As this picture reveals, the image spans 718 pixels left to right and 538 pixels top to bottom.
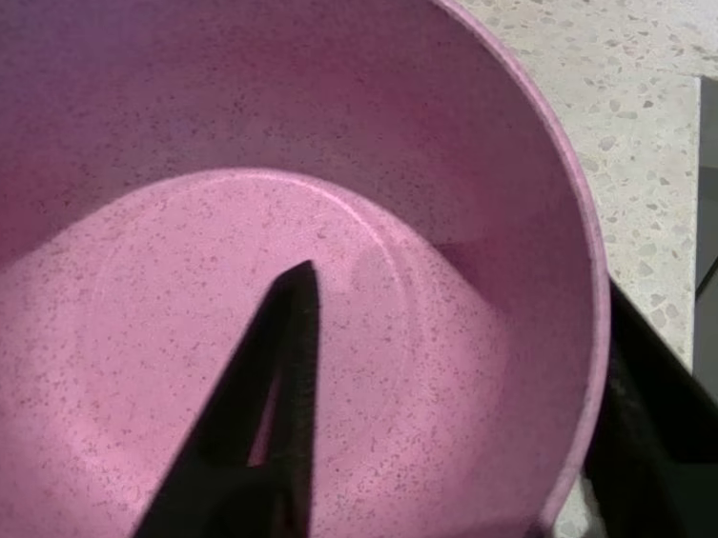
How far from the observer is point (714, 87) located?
0.620 feet

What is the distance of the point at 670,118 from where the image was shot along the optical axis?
0.590ft

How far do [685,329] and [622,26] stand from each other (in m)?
0.112

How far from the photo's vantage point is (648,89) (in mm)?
187

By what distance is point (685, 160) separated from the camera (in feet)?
0.562

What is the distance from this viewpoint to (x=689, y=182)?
6.58 inches

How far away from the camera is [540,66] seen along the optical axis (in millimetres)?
199

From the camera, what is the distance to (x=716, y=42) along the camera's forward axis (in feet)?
0.636

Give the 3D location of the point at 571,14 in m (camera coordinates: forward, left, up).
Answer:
(0.210, -0.072, 0.086)

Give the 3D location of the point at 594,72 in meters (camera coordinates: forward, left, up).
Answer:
(0.194, -0.074, 0.062)

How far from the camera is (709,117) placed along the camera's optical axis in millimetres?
199

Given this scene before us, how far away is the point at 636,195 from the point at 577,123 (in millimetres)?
31
